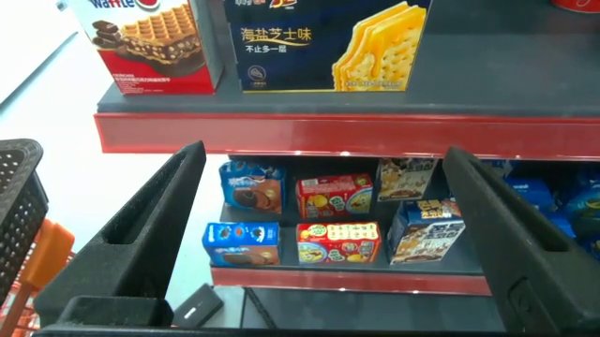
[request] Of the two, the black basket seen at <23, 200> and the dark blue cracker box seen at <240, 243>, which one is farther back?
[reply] That would be the dark blue cracker box.
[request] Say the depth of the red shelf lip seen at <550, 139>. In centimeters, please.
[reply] Estimated at 27.2 cm.
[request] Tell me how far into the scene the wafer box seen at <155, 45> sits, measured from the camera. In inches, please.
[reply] Roughly 9.7 in.
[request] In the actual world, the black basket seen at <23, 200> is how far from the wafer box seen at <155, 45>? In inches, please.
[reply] approx 8.8 in
